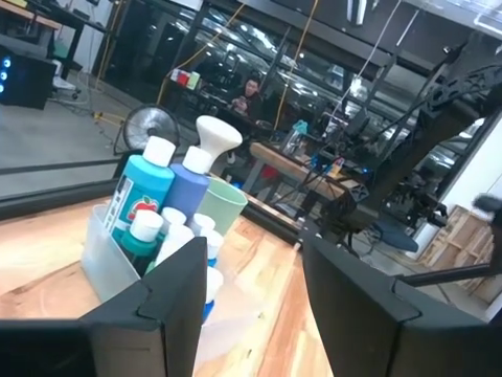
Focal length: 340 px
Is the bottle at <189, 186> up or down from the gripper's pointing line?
The gripper should go down.

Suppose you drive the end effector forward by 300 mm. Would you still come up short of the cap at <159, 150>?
no

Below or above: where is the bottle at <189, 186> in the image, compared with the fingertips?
In the image, the bottle at <189, 186> is above the fingertips.

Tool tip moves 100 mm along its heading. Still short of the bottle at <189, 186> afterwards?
yes

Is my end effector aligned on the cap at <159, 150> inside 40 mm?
no

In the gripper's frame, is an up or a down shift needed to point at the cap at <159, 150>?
Go down.

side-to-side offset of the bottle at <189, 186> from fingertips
Should be 55 mm to the left.

